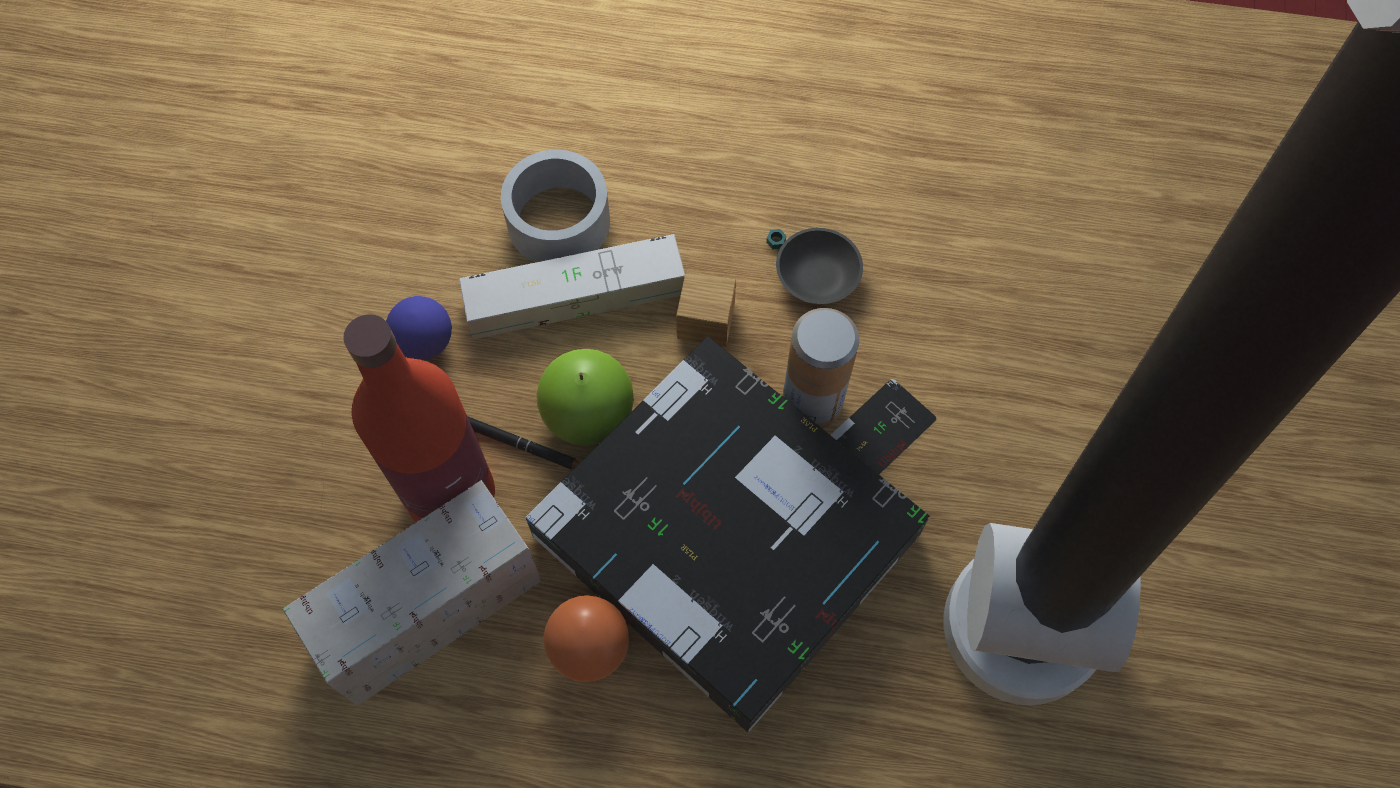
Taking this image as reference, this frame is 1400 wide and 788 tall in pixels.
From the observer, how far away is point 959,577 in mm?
1031

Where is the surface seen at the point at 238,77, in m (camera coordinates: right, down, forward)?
(-0.454, -0.311, 1.265)

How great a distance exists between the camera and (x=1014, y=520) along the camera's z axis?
1084 millimetres

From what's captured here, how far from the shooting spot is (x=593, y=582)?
1.020m

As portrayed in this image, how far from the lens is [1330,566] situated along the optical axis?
106.8cm

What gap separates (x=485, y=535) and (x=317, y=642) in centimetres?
14.4

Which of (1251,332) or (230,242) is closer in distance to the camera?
(1251,332)

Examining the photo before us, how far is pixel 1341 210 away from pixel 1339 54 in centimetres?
5.8

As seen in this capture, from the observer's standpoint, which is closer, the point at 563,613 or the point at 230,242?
the point at 563,613

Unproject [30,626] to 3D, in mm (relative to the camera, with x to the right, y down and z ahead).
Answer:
(-544, 189, 1045)

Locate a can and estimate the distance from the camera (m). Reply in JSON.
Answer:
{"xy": [821, 364], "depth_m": 0.996}

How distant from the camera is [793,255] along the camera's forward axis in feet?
3.859

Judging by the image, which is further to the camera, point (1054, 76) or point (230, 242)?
point (1054, 76)

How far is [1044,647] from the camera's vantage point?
0.923m

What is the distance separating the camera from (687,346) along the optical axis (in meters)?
1.148

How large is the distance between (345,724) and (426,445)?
10.39 inches

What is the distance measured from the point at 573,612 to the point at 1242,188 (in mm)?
746

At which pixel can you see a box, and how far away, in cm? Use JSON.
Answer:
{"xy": [572, 286], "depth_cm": 113.2}

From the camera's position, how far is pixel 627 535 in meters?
1.022
